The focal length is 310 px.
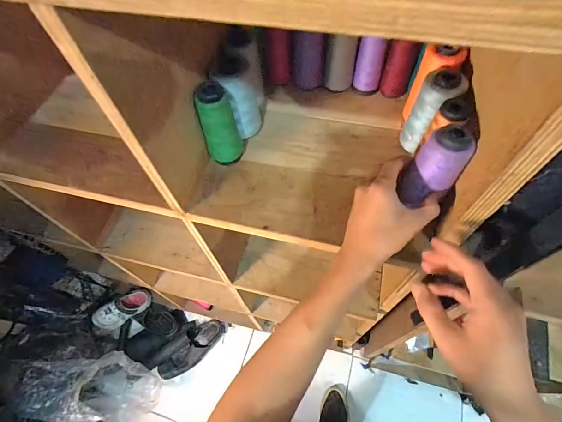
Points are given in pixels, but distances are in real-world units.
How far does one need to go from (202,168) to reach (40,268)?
1021 millimetres

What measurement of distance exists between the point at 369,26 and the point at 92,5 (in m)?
0.163

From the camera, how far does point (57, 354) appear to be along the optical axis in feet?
3.421

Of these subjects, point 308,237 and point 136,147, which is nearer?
point 136,147

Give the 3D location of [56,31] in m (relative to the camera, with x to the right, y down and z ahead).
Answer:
(-0.149, -0.120, 0.208)

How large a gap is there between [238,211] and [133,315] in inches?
43.27

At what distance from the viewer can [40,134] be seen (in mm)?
555

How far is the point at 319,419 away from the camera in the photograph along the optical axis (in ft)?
3.754

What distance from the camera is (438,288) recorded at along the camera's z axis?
33.8cm

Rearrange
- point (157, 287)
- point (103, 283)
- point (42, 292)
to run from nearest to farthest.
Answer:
point (157, 287) < point (42, 292) < point (103, 283)

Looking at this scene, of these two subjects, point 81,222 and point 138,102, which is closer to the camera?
point 138,102

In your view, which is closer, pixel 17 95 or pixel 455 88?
pixel 455 88

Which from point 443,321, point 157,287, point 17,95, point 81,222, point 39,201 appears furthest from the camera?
point 157,287

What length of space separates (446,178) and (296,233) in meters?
0.182

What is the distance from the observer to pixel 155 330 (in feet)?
4.298

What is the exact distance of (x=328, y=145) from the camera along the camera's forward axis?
0.475 metres

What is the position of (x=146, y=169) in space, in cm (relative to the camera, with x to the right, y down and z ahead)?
(-14.5, -4.5, 33.8)

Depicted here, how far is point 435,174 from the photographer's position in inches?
13.18

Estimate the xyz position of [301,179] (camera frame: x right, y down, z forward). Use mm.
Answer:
(30, -44, 443)

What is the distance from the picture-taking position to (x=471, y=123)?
342mm

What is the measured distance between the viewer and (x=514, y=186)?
0.859 feet

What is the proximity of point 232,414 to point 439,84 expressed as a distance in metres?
0.409

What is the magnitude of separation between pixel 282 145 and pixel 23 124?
44.9cm
